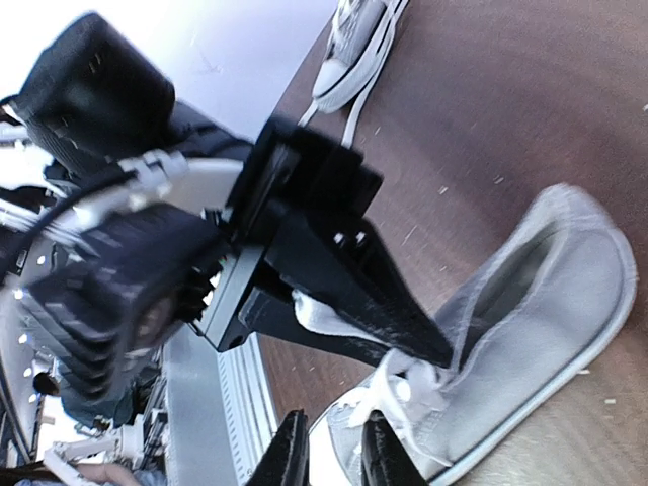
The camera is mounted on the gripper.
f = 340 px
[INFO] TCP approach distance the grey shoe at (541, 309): 4.1 cm
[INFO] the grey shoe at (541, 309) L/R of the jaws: right
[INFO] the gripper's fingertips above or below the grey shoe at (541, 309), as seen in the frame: below
